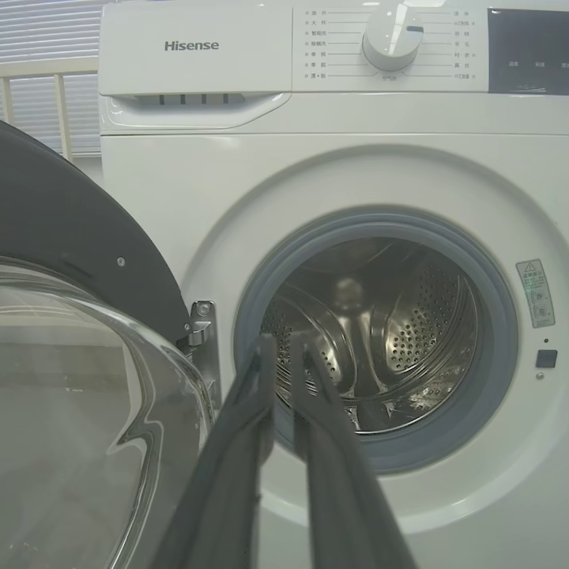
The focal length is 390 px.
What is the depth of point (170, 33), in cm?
36.8
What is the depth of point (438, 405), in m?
0.500
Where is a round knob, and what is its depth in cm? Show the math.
Location: (392, 38)
Opposite edges: (366, 27), (418, 47)
Size in pixels = √((418 - 366)² + (47 - 27)²) = 56 px
Actual size ≈ 5.1 cm
Depth = focal length · actual size / size in pixels = 390 · 5.1 / 56 = 35.5 cm
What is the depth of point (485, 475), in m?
0.472
